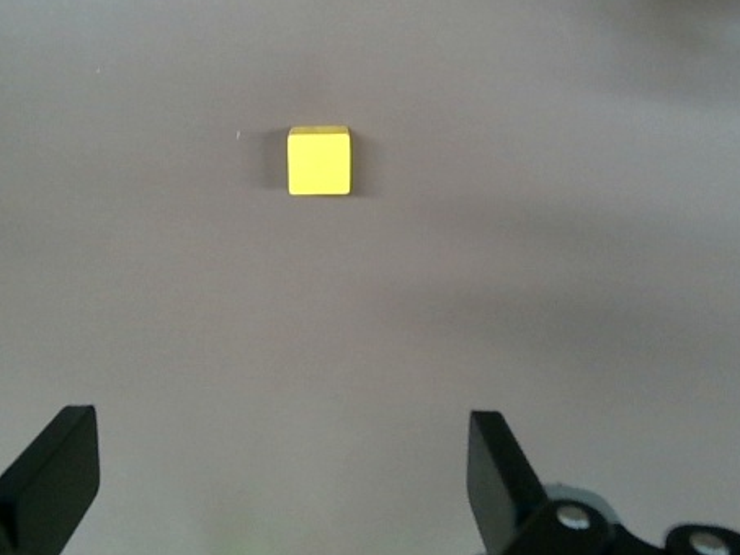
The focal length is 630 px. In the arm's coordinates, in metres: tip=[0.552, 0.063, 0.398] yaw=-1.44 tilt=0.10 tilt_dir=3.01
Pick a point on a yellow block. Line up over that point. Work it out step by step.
Yellow block: pixel (317, 149)
Going straight down, the gripper lands at: (324, 177)
Gap right in the image ≈ -0.005 m
Gap up in the image ≈ 0.023 m
Image right, in the arm's axes = (cos(yaw), sin(yaw)) = (cos(-1.44), sin(-1.44)) = (0.130, -0.991)
Image up, in the arm's axes = (-sin(yaw), cos(yaw)) = (0.991, 0.130)
Move = gap right × image right + gap up × image up = -0.005 × (0.130, -0.991) + 0.023 × (0.991, 0.130) = (0.022, 0.008) m
Goal = tip + move = (0.552, 0.063) + (0.022, 0.008) = (0.574, 0.071) m
Distance to move = √(0.022² + 0.008²) = 0.023 m
Lined up already (within 0.02 m)? 0.023 ≥ 0.02, so no
